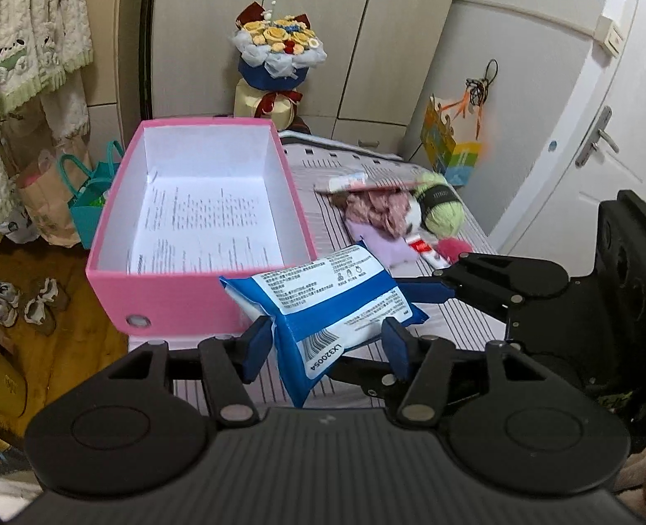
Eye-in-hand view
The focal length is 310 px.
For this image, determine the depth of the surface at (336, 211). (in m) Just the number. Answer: 0.493
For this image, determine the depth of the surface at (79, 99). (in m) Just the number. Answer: 0.752
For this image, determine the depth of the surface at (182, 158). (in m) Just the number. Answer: 0.428
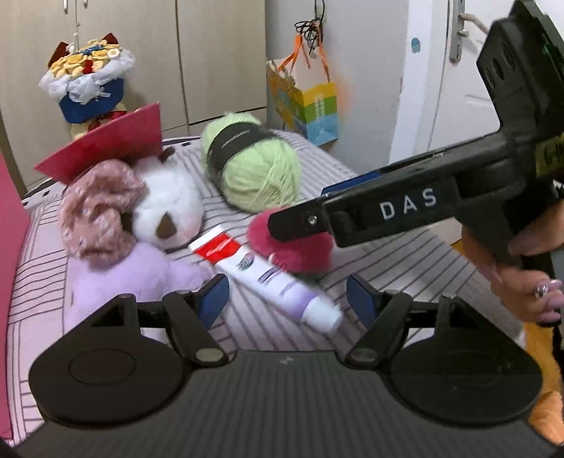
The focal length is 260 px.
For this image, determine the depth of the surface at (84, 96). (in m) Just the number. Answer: 0.431
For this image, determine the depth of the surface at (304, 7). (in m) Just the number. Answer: 0.649
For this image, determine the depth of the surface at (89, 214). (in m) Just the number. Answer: 0.119
